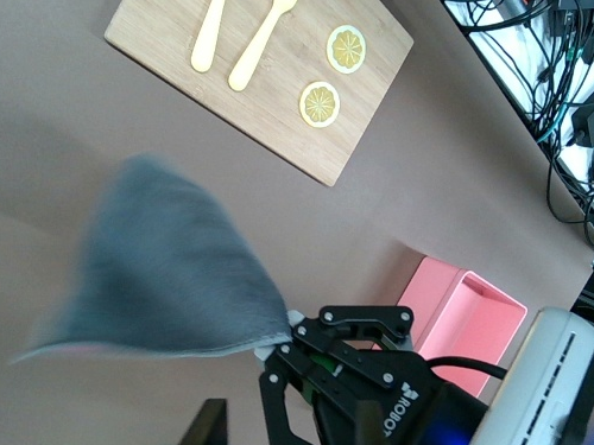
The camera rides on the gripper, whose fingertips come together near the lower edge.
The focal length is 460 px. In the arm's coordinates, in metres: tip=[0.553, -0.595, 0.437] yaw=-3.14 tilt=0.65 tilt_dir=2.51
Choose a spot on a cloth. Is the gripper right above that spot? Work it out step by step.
Cloth: at (163, 269)
Where the gripper would land: (181, 272)
Offset right in the picture ≈ -0.007 m
Offset up in the picture ≈ -0.003 m
Picture right, in the arm's axes = (cos(yaw), sin(yaw)) = (cos(-3.14), sin(-3.14)) = (-1.000, -0.002)
Picture up, in the arm's axes = (-sin(yaw), cos(yaw)) = (0.002, -1.000)
Move = offset right × picture right + offset up × picture up = -0.007 × (-1.000, -0.002) + (-0.003) × (0.002, -1.000) = (0.007, 0.003) m
Goal = tip + move = (0.553, -0.595) + (0.007, 0.003) = (0.560, -0.592) m
Distance to move = √(0.007² + 0.003²) = 0.008 m
Lined up (within 0.02 m)? 0.008 < 0.02, so yes
